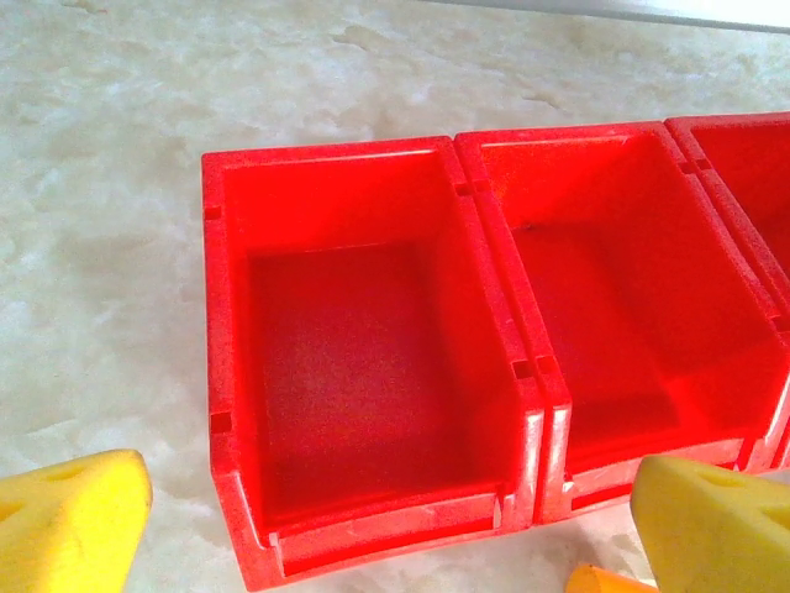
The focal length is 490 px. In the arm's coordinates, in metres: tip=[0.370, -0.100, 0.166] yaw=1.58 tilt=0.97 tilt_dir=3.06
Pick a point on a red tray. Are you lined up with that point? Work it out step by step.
Red tray: pixel (377, 407)
Going straight down, the gripper lands at: (352, 524)
Gap right in the image ~ 0.013 m
Gap up in the image ~ 0.060 m
Image right, in the arm's axes = (cos(yaw), sin(yaw)) = (cos(1.58), sin(1.58)) = (-0.009, 1.000)
Image up, in the arm's axes = (-sin(yaw), cos(yaw)) = (-1.000, -0.009)
Move = gap right * image right + gap up * image up = 0.013 * (-0.009, 1.000) + 0.060 * (-1.000, -0.009) = (-0.060, 0.012) m
Goal = tip + move = (0.370, -0.100) + (-0.060, 0.012) = (0.310, -0.088) m
Length of the move = sqrt((-0.060)**2 + 0.012**2) = 0.061 m
Lined up (within 0.02 m)? 0.061 >= 0.02, so no
